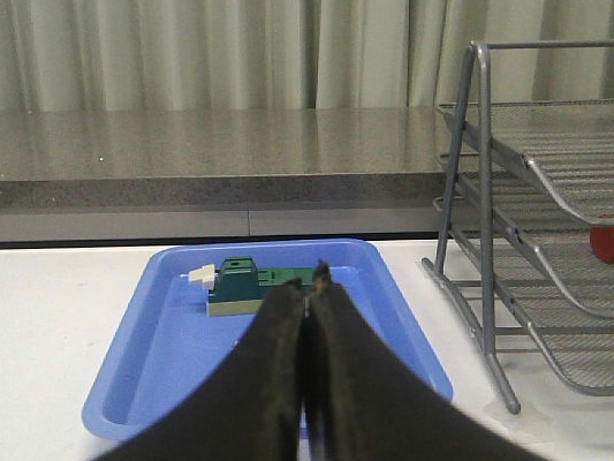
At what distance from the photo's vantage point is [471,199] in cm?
54.7

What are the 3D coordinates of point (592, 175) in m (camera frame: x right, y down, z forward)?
(0.246, -0.047, 0.489)

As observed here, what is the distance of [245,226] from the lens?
30.56 inches

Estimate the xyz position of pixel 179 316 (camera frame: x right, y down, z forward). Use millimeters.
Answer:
(-130, 87, 582)

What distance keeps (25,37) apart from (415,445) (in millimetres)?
1381

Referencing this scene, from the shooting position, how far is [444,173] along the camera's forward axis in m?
0.741

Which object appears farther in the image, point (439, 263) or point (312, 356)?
point (439, 263)

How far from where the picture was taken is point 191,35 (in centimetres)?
124.0

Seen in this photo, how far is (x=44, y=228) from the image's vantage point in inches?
30.21

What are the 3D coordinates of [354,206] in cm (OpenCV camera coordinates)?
(6.4, -3.2, 76.2)

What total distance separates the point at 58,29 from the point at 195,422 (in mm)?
1340

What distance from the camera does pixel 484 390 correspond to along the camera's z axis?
0.471 metres

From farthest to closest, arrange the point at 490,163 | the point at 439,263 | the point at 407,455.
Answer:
the point at 439,263, the point at 490,163, the point at 407,455

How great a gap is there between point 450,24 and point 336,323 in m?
1.257

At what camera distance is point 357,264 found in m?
0.674

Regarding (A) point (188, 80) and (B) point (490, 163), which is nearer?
(B) point (490, 163)

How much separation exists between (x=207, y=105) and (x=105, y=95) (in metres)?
0.231

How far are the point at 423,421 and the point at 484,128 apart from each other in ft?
1.401

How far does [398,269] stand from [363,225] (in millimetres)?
109

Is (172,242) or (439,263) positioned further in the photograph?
(172,242)

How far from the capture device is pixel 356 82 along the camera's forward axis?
1290mm

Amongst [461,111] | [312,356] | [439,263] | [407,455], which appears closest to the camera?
[407,455]

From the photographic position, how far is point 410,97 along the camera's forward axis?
130.0cm
